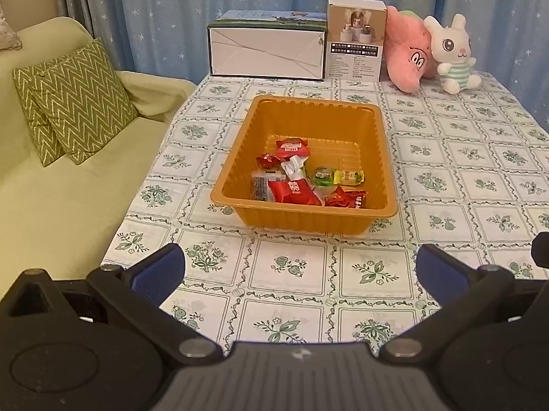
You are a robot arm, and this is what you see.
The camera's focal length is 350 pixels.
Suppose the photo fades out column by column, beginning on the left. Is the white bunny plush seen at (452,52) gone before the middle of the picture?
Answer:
No.
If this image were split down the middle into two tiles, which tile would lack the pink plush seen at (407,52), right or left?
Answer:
Left.
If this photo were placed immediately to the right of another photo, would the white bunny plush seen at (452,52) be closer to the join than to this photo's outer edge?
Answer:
No.
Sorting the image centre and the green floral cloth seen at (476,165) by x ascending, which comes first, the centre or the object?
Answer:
The centre.
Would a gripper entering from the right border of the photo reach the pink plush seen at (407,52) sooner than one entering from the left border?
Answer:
Yes.
